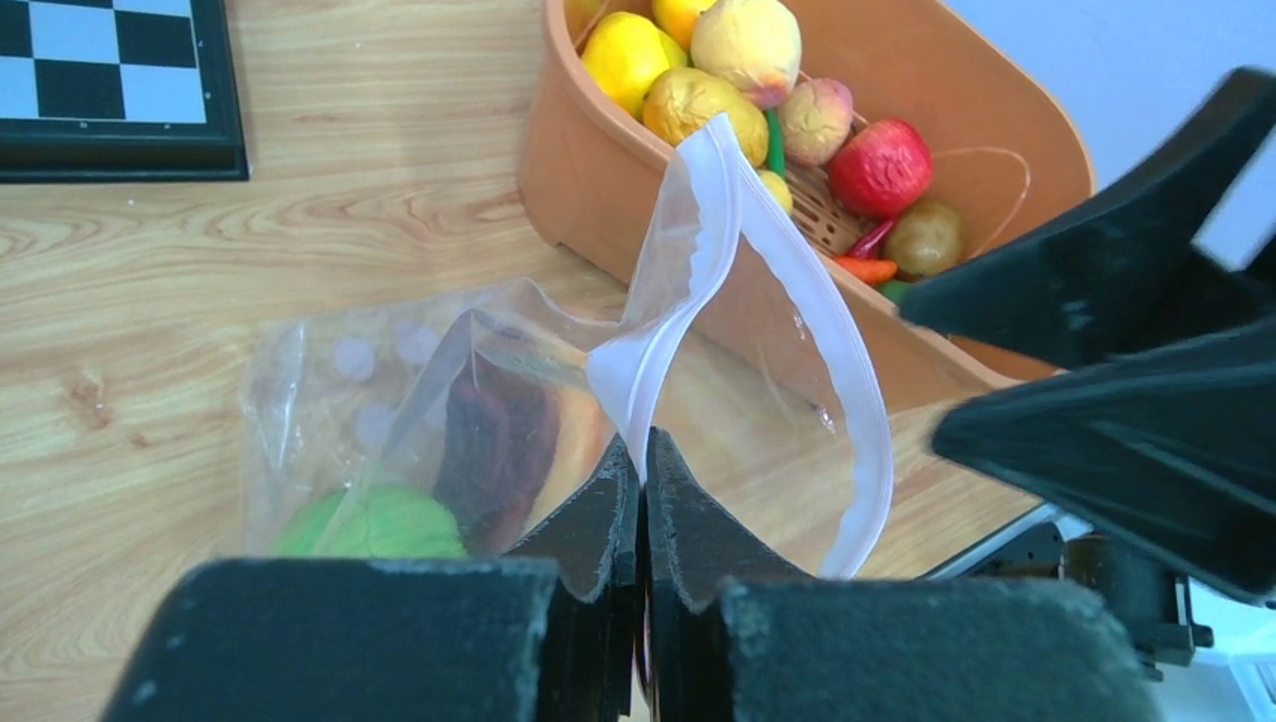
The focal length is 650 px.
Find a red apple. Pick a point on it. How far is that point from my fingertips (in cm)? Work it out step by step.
Where the fingertips would meet: pixel (643, 443), depth ≈ 14.9 cm
Red apple: pixel (879, 169), depth ≈ 50.8 cm
Forward = object depth − fingertip depth = 50.8 − 14.9 = 35.9 cm
Right of the fingertips ≈ 18.2 cm
Down from the fingertips ≈ -17.3 cm
Total distance = √(forward² + right² + down²) = √(35.9² + 18.2² + (-17.3)²) = 43.8 cm
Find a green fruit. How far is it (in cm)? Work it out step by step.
Location: (396, 525)
Edge pixels: (289, 521), (455, 521)
Size in pixels = 455 − 289 = 166 px
Physical size ≈ 8.6 cm
Distance = focal length × physical size ÷ size in pixels = 650 × 8.6 ÷ 166 = 33.7 cm
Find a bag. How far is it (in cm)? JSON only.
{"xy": [437, 406], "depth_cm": 38.0}
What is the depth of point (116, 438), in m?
0.331
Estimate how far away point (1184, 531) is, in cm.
15.6
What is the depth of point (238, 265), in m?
0.379
